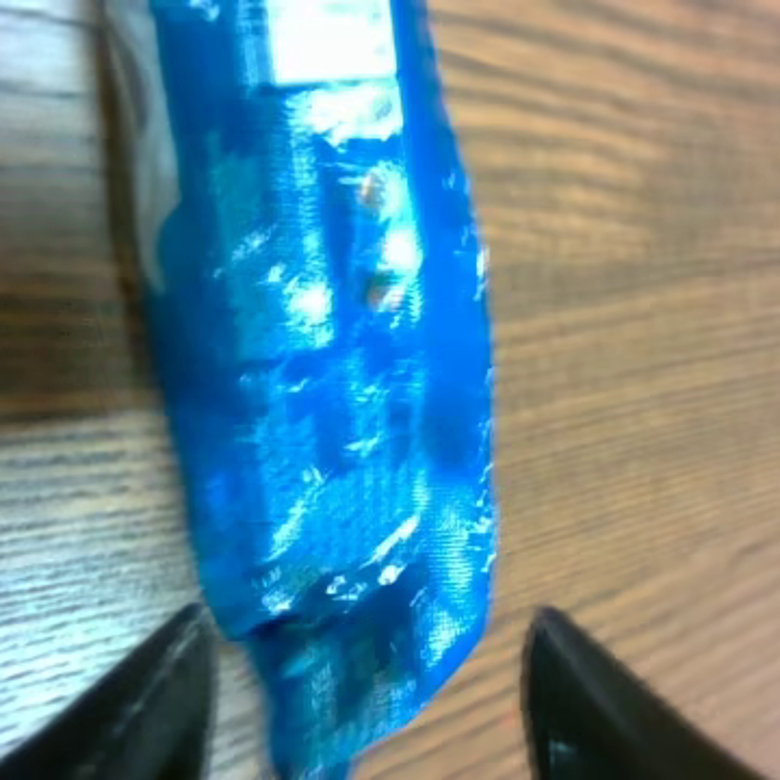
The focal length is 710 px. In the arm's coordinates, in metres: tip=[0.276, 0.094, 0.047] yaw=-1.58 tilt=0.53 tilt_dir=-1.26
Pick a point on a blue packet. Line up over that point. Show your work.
Blue packet: at (313, 250)
Spot straight below the gripper: (304, 576)
Offset right in the image ≈ 0.003 m
Offset up in the image ≈ 0.051 m
Image right, in the arm's axes = (cos(yaw), sin(yaw)) = (cos(-1.58), sin(-1.58)) = (-0.009, -1.000)
Image up, in the arm's axes = (-sin(yaw), cos(yaw)) = (1.000, -0.009)
Move = offset right * image right + offset up * image up = 0.003 * (-0.009, -1.000) + 0.051 * (1.000, -0.009) = (0.051, -0.003) m
New position = tip + move = (0.276, 0.094) + (0.051, -0.003) = (0.327, 0.091) m
Distance to move = sqrt(0.051^2 + (-0.003)^2) = 0.051 m
Lined up already (within 0.02 m)? 0.051 >= 0.02, so no
